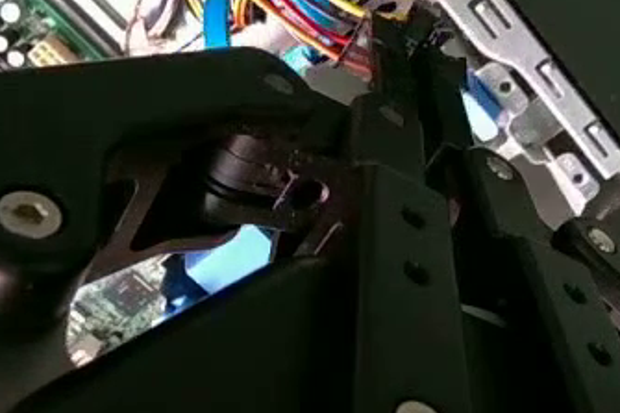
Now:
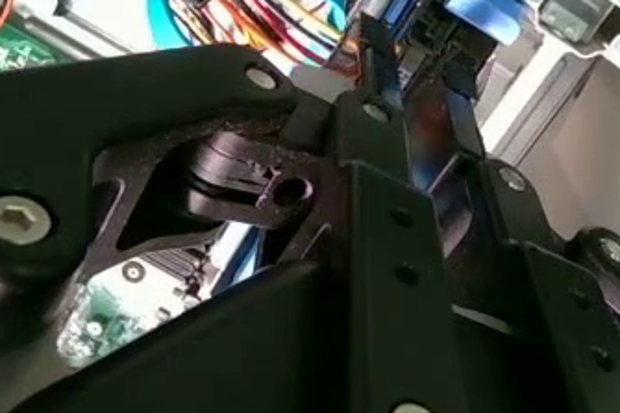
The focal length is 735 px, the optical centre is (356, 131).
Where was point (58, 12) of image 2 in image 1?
out of view
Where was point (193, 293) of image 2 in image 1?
hidden
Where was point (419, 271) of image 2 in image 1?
on the gripper
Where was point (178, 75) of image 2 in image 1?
on the gripper
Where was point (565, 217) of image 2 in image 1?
hidden
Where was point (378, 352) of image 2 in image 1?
on the gripper
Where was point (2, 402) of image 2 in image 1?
on the gripper
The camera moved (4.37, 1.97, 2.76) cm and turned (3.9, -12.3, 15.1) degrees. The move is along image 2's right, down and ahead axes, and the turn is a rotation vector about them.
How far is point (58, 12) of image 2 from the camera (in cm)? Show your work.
Same point in image 1: out of view, so can't triangulate
Depth ≈ 31.9 cm
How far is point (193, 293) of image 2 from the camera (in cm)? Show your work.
Same point in image 1: hidden, so can't triangulate
Depth ≈ 34.7 cm
